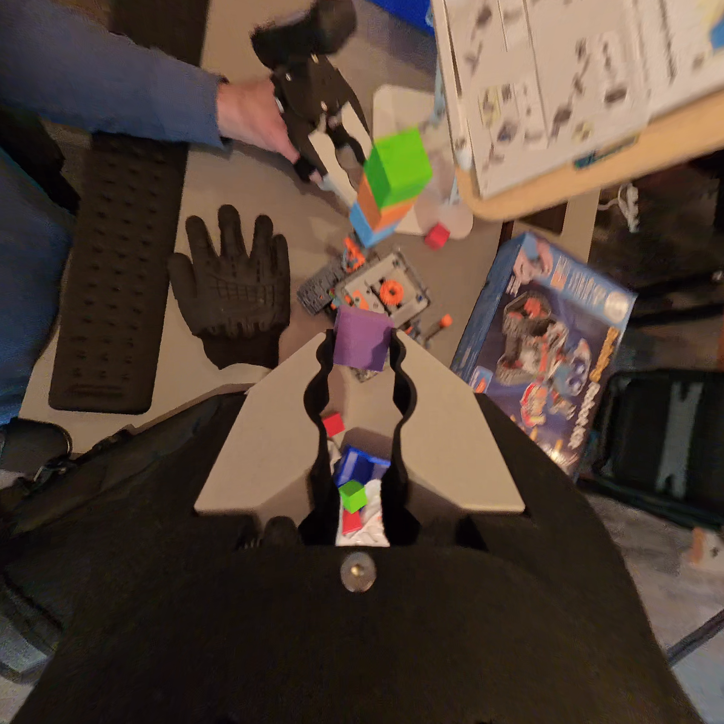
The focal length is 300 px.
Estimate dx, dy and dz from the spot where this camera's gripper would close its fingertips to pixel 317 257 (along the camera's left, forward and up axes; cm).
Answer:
(6.6, 29.4, 13.9)

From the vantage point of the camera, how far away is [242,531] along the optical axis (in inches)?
2.31

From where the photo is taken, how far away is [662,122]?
0.24 metres

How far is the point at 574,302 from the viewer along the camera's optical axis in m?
0.47

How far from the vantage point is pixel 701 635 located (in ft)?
6.41

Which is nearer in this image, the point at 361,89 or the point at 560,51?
the point at 560,51

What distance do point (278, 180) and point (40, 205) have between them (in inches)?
10.80

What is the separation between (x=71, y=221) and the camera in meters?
0.39

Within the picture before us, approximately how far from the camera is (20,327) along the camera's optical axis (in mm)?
317

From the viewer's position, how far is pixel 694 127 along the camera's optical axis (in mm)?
229

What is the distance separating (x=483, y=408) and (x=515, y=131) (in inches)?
12.64

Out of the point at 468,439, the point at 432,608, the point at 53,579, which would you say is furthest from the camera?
the point at 53,579

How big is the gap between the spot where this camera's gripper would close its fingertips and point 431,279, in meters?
0.37

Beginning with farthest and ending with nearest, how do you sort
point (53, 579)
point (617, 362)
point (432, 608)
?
point (617, 362) → point (53, 579) → point (432, 608)

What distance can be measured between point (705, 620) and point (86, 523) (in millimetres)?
3362

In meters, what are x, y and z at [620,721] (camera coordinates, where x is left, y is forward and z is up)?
(-0.031, 0.036, -0.043)

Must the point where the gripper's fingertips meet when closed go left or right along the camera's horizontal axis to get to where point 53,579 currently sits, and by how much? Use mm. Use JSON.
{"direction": "left", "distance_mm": 296}

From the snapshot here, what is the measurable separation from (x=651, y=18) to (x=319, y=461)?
400 mm

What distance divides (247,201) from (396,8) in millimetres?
385

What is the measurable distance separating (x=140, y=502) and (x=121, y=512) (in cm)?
35.2

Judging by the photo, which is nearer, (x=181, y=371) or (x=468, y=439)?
(x=468, y=439)

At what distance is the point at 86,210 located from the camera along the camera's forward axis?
0.36 meters

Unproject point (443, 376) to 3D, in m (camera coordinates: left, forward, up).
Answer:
(-0.027, 0.101, -0.005)

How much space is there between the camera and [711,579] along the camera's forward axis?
1989mm

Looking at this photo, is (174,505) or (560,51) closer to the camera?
(174,505)

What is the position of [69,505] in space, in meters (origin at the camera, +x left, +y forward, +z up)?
(0.295, 0.307, -0.145)

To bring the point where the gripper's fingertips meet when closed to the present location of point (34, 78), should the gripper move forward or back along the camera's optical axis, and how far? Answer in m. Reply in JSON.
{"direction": "forward", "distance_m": 0.160}
